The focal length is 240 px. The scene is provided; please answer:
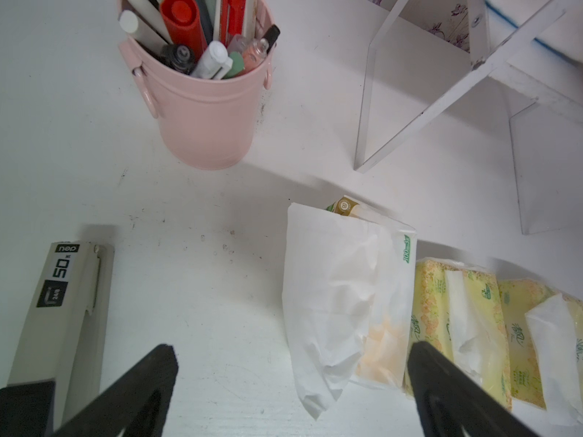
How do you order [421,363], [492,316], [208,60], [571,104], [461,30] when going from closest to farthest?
[421,363], [208,60], [571,104], [492,316], [461,30]

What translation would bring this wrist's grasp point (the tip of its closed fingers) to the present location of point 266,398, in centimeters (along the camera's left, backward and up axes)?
(2.3, -11.8, -9.7)

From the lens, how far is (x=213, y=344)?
21.3cm

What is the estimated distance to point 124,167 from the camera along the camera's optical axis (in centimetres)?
22.7

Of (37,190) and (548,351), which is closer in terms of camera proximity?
(37,190)

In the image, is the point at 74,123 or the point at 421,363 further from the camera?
the point at 74,123

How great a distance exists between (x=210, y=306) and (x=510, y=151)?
1.660 feet

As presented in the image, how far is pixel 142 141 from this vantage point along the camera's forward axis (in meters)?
0.237

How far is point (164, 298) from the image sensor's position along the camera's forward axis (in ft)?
0.691

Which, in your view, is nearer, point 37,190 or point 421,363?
point 421,363

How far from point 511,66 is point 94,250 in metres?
0.309

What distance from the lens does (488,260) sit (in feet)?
1.079

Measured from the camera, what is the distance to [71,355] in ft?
0.528

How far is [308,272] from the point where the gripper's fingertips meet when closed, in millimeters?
90

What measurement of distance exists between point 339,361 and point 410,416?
0.133 m

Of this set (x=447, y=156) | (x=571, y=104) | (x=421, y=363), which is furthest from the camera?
(x=447, y=156)

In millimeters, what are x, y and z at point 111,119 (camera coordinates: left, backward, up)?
(171, -234, 88)

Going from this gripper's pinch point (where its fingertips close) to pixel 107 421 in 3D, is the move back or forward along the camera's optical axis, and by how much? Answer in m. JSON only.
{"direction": "back", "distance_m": 0.034}

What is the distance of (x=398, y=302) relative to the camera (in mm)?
221

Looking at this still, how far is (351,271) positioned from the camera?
21.0 centimetres

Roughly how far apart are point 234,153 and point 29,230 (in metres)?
0.171

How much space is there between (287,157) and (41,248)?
22.7 centimetres

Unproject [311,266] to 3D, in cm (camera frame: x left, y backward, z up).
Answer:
(-1.5, -18.7, -3.4)

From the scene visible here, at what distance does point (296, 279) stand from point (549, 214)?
0.470 metres

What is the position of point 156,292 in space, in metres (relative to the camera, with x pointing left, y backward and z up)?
(0.114, -0.210, -0.059)

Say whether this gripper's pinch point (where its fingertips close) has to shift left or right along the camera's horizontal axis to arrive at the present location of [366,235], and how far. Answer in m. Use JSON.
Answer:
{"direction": "right", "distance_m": 0.066}

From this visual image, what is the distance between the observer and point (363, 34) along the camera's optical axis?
370mm
